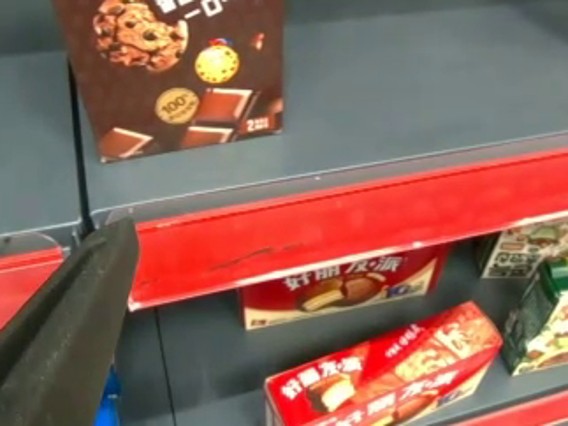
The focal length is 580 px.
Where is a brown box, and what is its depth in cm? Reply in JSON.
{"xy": [167, 4], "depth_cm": 23.7}
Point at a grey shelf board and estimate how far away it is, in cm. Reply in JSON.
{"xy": [449, 73], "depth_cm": 35.4}
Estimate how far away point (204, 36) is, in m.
0.253
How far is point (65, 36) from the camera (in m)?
0.229
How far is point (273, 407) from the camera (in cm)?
54.1
